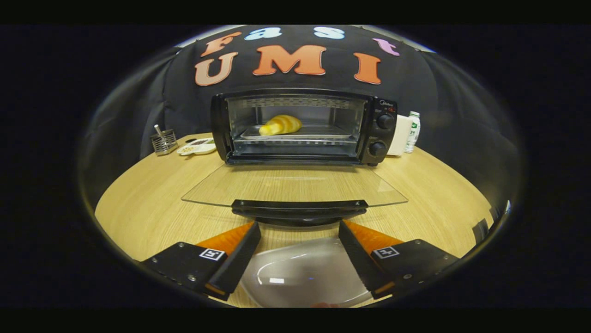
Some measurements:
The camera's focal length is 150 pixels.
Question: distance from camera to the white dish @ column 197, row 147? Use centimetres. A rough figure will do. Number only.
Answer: 40

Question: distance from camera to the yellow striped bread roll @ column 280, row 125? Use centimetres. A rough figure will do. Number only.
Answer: 30

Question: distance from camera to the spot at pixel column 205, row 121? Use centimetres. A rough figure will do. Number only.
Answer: 80

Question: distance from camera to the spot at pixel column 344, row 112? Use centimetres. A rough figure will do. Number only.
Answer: 34

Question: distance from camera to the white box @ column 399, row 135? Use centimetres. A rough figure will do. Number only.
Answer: 34

